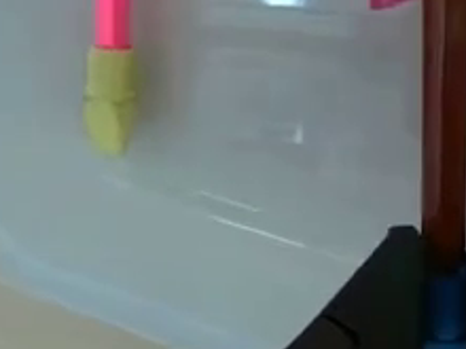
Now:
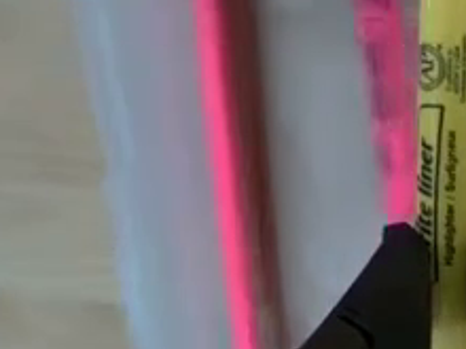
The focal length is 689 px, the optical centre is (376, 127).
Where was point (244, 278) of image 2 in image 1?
out of view
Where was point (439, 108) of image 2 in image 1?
moved
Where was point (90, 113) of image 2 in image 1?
out of view
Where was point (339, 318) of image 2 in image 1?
on the gripper
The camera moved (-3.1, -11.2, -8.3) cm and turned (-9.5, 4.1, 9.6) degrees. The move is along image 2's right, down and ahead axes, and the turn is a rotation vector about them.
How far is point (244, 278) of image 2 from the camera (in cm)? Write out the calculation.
Same point in image 1: out of view, so can't triangulate
Depth by eye: about 20.0 cm
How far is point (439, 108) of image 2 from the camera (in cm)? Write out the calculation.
Same point in image 1: it moved, so can't triangulate
Depth by eye: about 8.2 cm
